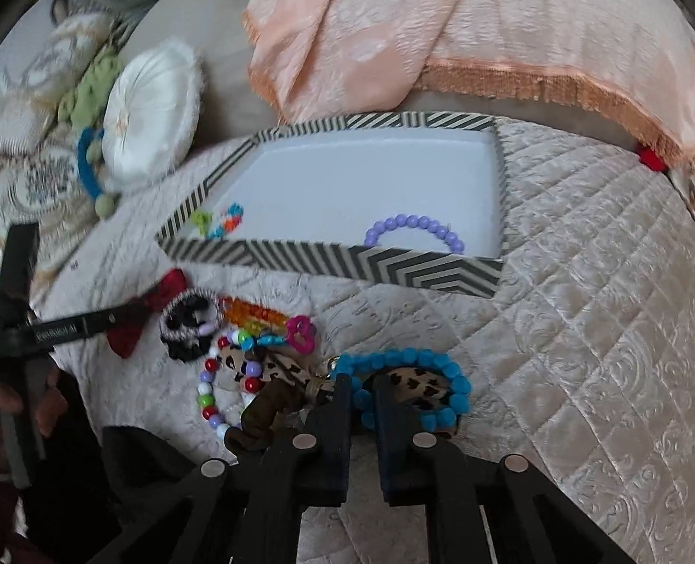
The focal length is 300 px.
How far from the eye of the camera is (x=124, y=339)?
0.706 ft

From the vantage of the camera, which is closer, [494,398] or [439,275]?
[494,398]

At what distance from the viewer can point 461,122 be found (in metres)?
0.285

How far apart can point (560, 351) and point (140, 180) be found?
76.7 cm

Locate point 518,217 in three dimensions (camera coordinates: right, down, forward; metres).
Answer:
(0.140, -0.056, 0.212)

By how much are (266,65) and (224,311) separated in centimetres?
45.7

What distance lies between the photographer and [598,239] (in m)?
0.178

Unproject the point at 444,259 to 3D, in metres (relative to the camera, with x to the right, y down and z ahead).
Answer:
(0.054, -0.013, 0.160)

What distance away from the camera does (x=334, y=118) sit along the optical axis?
341mm

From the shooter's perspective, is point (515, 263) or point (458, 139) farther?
point (458, 139)

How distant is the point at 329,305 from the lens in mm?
201

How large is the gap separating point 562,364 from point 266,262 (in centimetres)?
21.9

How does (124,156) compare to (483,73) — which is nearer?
(483,73)

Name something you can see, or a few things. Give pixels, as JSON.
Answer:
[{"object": "blue bracelet", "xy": [414, 385]}]

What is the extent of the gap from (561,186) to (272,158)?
36.3 cm

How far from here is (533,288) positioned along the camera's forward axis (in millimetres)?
169

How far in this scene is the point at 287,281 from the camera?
0.226m

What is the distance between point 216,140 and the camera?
638 mm
